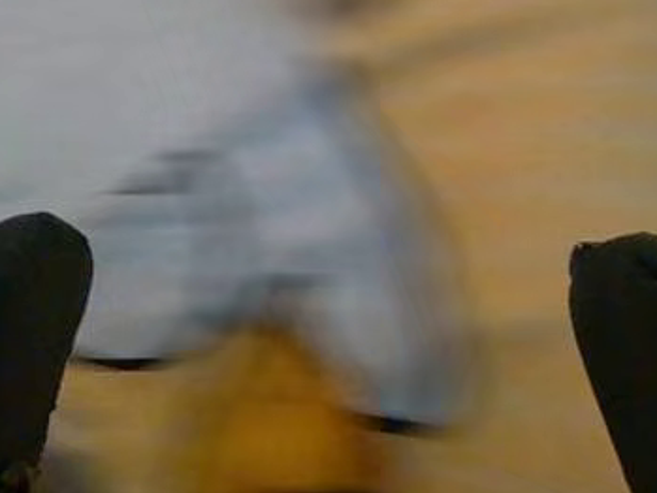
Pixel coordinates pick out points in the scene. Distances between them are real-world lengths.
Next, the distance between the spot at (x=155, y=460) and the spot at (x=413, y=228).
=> About 13.3 centimeters.
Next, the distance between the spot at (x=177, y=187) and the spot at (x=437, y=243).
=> About 11.6 centimeters.
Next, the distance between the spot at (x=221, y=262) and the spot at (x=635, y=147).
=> About 15.6 centimeters.
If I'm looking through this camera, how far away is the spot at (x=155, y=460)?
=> The depth is 29.9 centimeters.
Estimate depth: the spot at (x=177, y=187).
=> It's 32.3 centimeters away.
